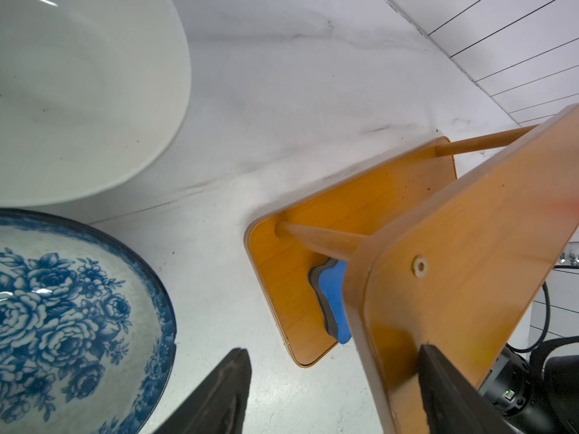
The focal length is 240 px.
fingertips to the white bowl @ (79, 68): Left 6 inches, up 4 inches, forward 4 inches.
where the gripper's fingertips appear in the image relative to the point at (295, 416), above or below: Above.
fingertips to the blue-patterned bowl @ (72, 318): 6 inches.
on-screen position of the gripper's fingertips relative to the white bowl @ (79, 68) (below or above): Below.
